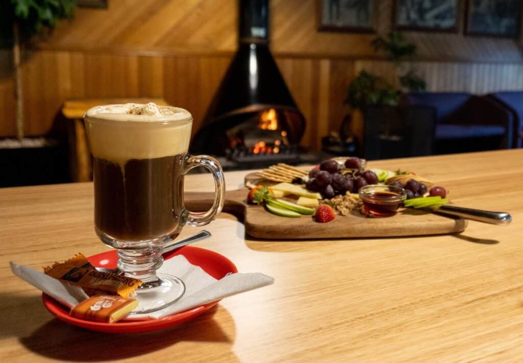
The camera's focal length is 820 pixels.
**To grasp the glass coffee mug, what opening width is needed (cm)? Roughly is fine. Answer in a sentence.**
The physical width of the glass coffee mug comes out to 10 cm.

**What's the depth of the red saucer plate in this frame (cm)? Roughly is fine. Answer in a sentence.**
Measured from the camera, the red saucer plate is 56 cm away.

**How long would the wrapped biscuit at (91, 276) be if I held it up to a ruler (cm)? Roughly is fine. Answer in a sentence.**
The maximum extent of the wrapped biscuit at (91, 276) is roughly 7 cm.

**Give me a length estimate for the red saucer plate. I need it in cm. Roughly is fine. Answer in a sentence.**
Taking its longest dimension, the red saucer plate measures about 13 cm.

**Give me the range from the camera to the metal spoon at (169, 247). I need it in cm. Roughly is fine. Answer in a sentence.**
The z-distance from the camera to the metal spoon at (169, 247) is 69 cm.

